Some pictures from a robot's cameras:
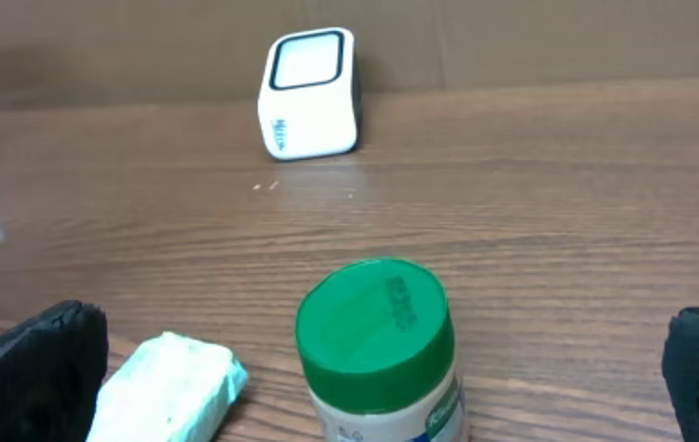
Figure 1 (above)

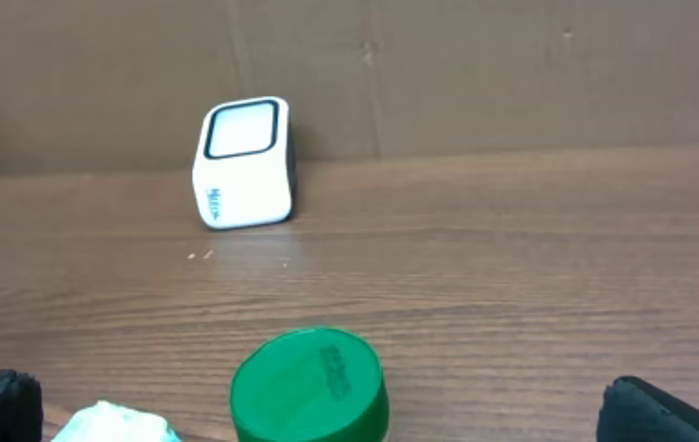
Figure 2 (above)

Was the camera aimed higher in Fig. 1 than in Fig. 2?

no

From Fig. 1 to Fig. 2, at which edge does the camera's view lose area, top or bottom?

bottom

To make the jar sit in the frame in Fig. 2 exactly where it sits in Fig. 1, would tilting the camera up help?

no

